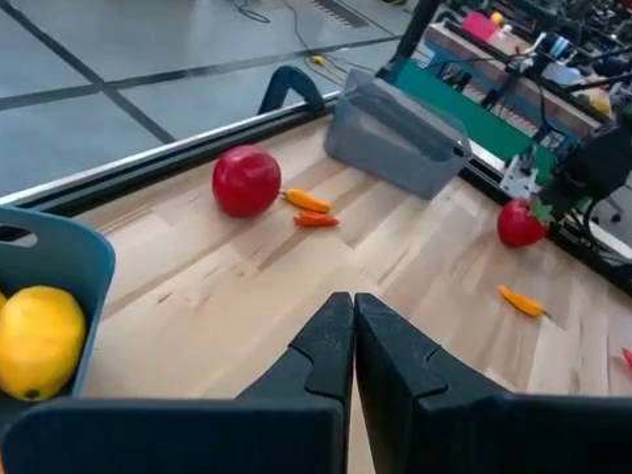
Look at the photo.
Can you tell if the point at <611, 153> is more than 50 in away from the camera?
No
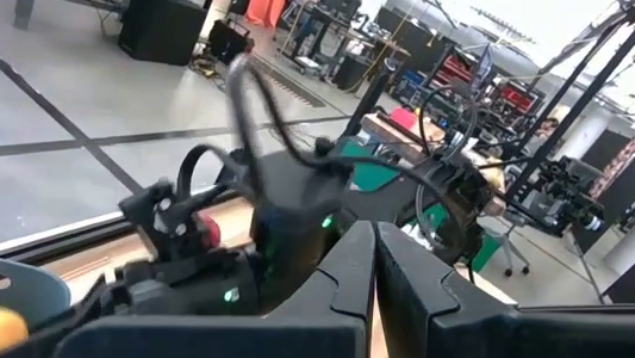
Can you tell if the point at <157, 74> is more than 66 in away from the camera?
Yes
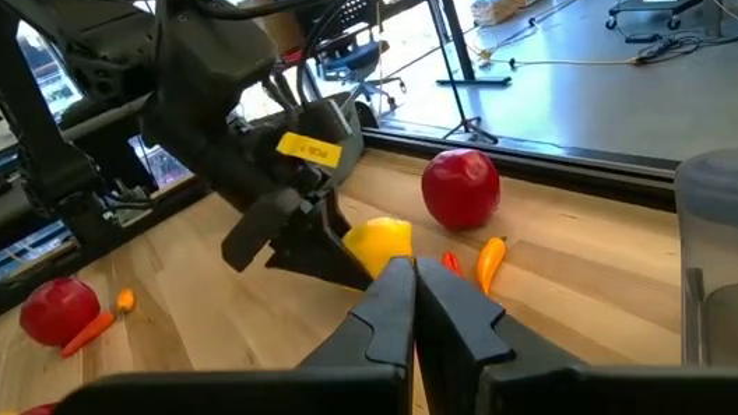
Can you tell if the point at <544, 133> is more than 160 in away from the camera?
No
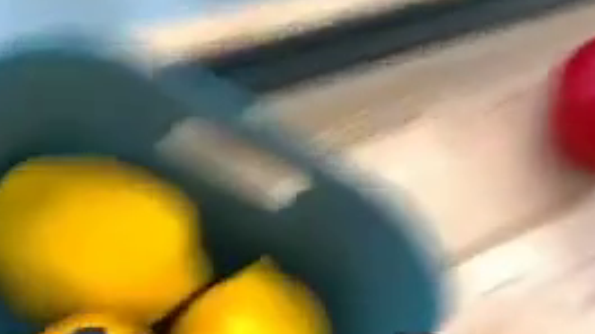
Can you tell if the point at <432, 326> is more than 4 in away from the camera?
Yes
